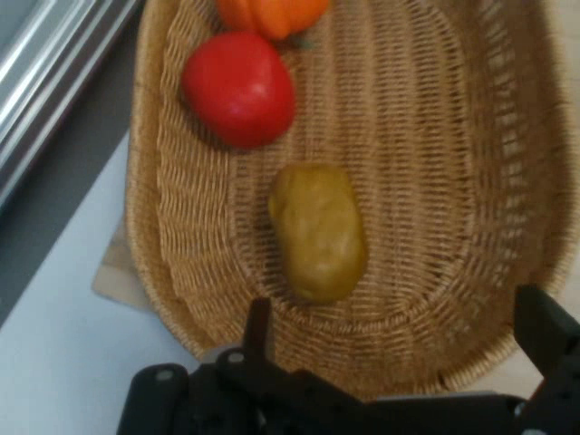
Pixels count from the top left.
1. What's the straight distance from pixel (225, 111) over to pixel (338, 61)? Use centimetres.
10.6
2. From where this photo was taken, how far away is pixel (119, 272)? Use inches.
15.6
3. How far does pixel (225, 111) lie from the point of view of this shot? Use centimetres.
34.7
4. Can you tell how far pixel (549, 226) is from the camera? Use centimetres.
30.4
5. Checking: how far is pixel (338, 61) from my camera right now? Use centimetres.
40.4
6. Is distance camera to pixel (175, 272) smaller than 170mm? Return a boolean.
False
